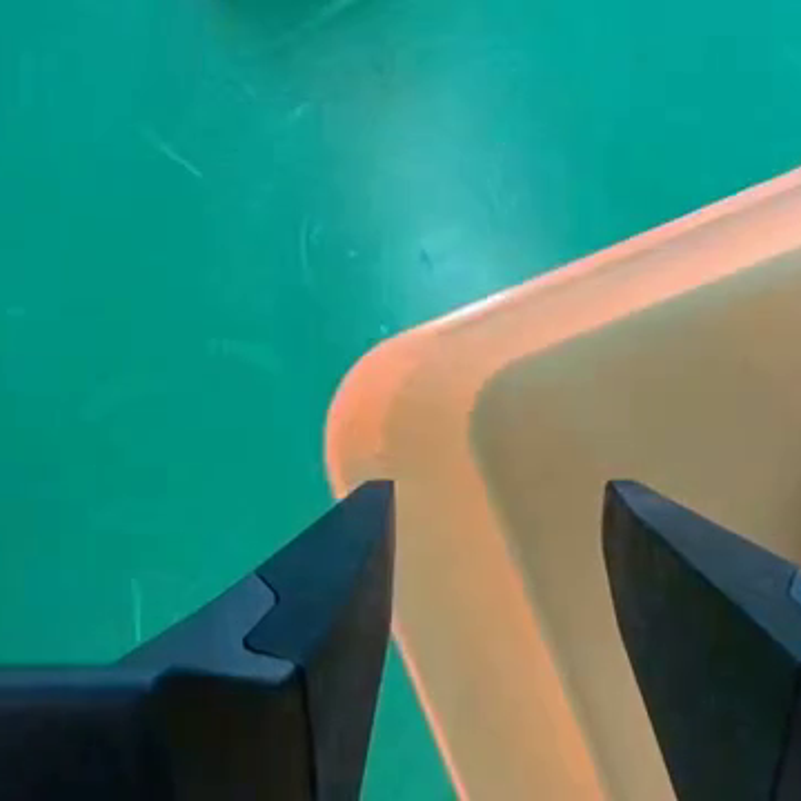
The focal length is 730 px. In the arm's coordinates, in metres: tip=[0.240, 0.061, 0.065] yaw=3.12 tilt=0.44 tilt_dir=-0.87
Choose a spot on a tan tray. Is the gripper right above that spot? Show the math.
Tan tray: pixel (715, 366)
Where the gripper would land: (582, 471)
Error right in the image: about 0.030 m
Error up in the image: about 0.025 m
Image right, in the arm's axes = (cos(yaw), sin(yaw)) = (cos(3.12), sin(3.12)) = (-1.000, 0.022)
Image up, in the arm's axes = (-sin(yaw), cos(yaw)) = (-0.022, -1.000)
Move = error right * image right + error up * image up = 0.030 * (-1.000, 0.022) + 0.025 * (-0.022, -1.000) = (-0.031, -0.024) m
New position = tip + move = (0.240, 0.061) + (-0.031, -0.024) = (0.209, 0.037) m
Length of the move = sqrt((-0.031)^2 + (-0.024)^2) = 0.039 m
Lined up (within 0.02 m)? 0.039 >= 0.02, so no
